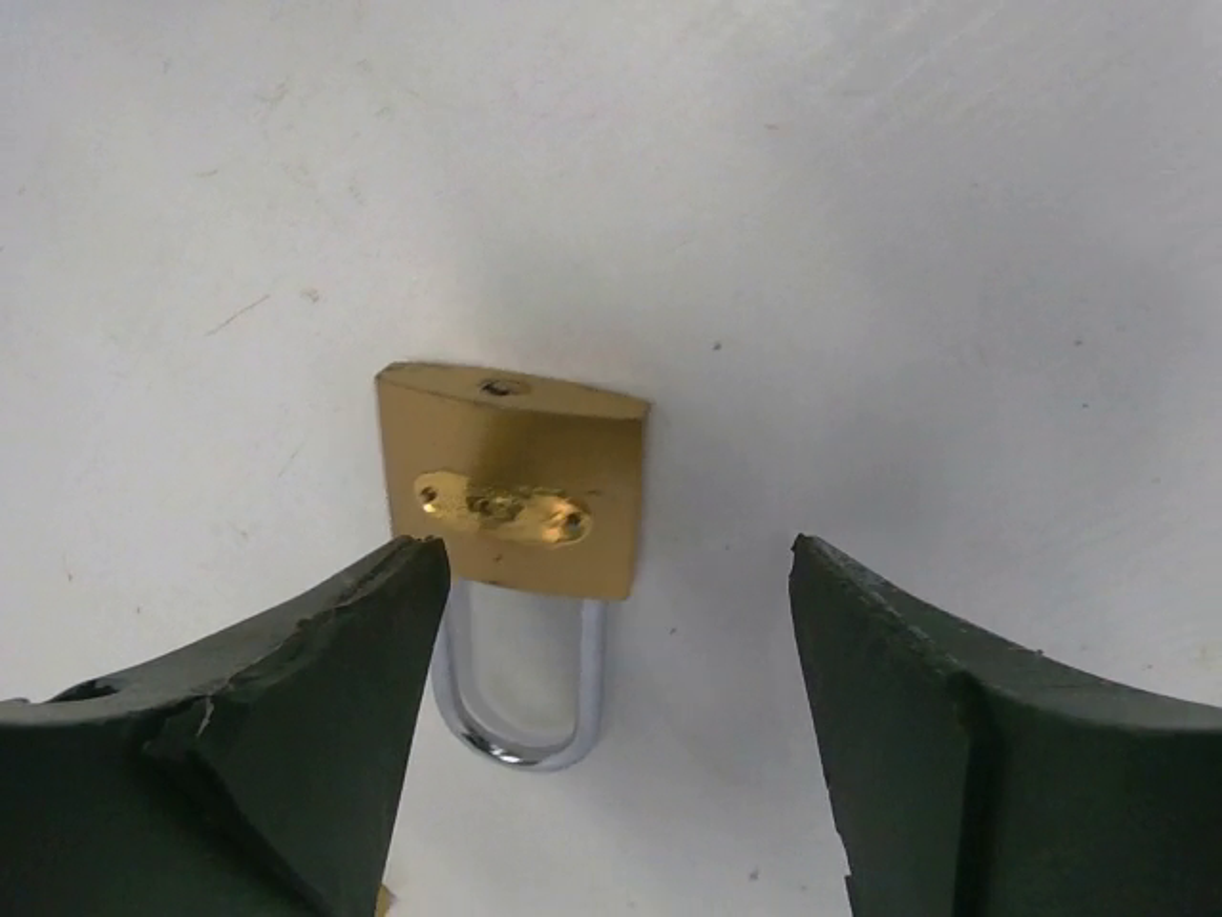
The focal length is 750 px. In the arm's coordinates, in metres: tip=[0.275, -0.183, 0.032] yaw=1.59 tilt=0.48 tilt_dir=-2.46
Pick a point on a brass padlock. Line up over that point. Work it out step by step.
Brass padlock: at (516, 467)
Going straight down, the gripper lands at: (620, 542)
Offset right in the picture ~ -0.022 m
Offset up in the picture ~ 0.014 m
Picture right, in the arm's axes = (cos(yaw), sin(yaw)) = (cos(1.59), sin(1.59)) = (-0.019, 1.000)
Picture up, in the arm's axes = (-sin(yaw), cos(yaw)) = (-1.000, -0.019)
Move = offset right * picture right + offset up * picture up = -0.022 * (-0.019, 1.000) + 0.014 * (-1.000, -0.019) = (-0.014, -0.022) m
Goal = tip + move = (0.275, -0.183) + (-0.014, -0.022) = (0.261, -0.205) m
Length of the move = sqrt((-0.014)**2 + (-0.022)**2) = 0.026 m
Lined up to begin with (within 0.02 m)? 0.026 >= 0.02, so no
